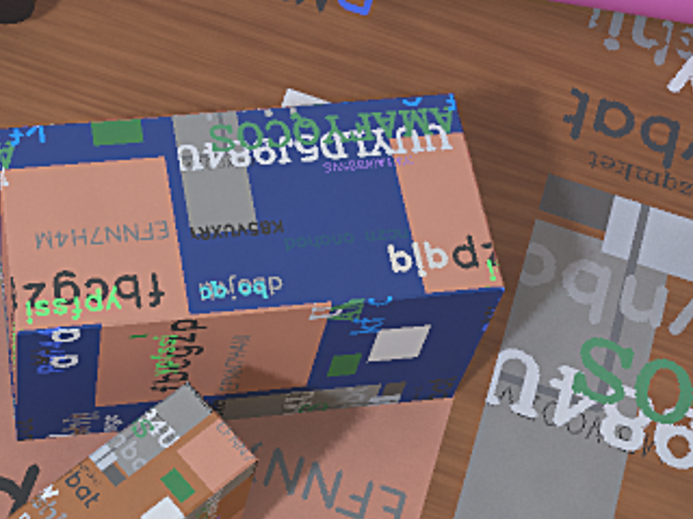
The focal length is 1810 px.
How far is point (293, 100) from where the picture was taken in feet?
2.045

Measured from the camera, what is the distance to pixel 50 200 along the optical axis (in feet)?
1.655

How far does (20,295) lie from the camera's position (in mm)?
489

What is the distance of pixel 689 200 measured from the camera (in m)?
0.628
